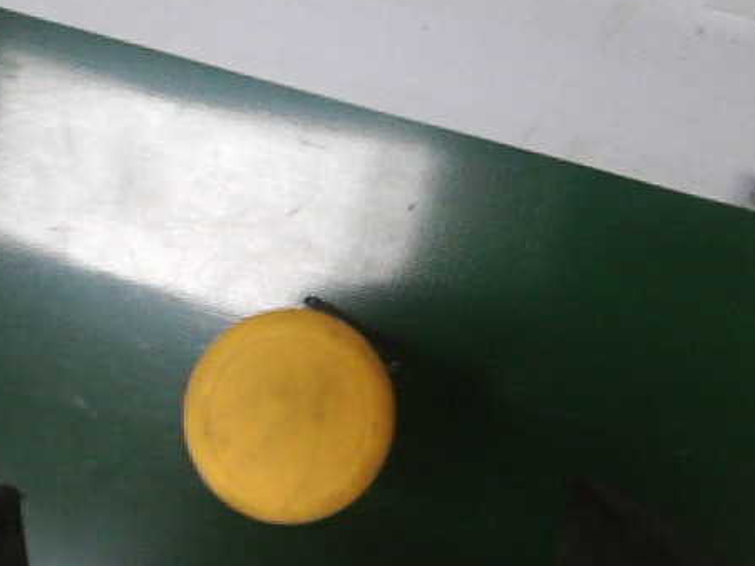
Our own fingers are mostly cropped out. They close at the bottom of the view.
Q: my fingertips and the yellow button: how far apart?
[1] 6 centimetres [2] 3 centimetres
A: 2
